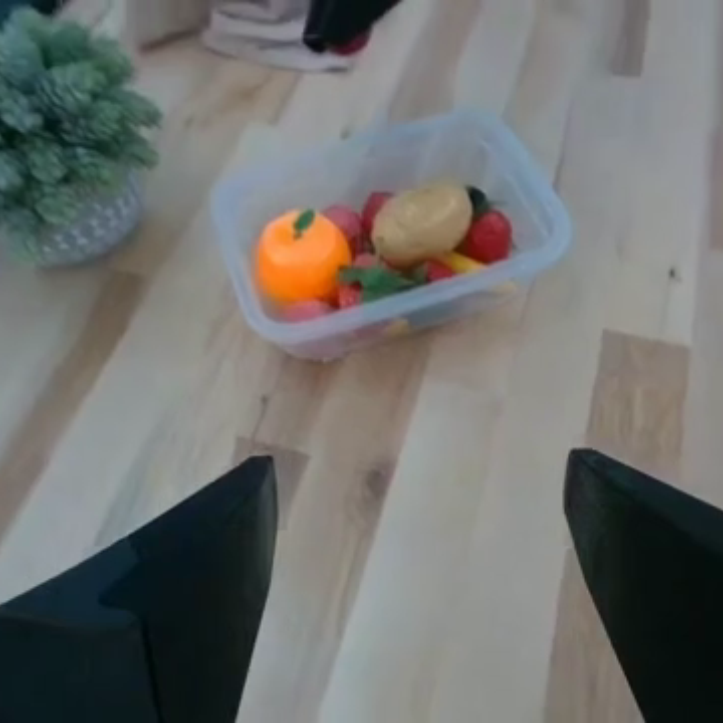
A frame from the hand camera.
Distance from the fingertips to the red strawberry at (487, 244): 280 mm.
